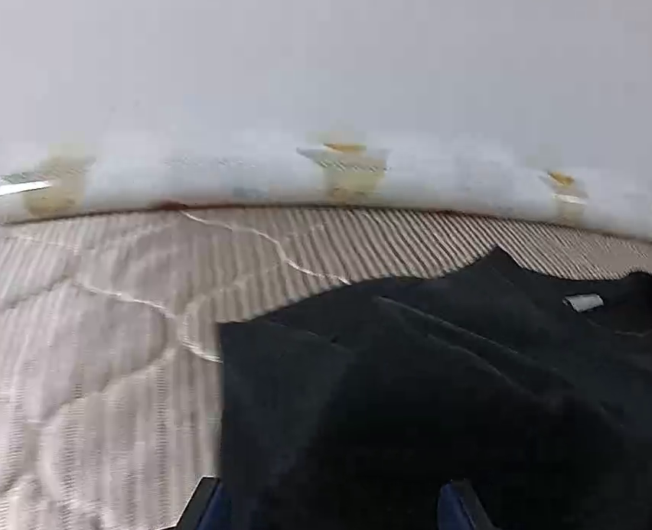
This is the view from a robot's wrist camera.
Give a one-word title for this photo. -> Laundry
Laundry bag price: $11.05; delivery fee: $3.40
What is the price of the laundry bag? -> The laundry bag costs $11.05.
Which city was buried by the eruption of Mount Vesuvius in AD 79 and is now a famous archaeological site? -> Pompeii was buried by that eruption.
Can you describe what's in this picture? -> A dark shirt lies on a light quilted surface with fine stripes, next to a pale wall that has pieces of yellowed tape along its lower edge.
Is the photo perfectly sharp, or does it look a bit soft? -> It looks a bit soft, with fine details slightly blurred.
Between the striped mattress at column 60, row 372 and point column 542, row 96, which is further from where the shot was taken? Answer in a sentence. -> Ranking point column 542, row 96 and the striped mattress at column 60, row 372 by depth, the farther comes out as point column 542, row 96.
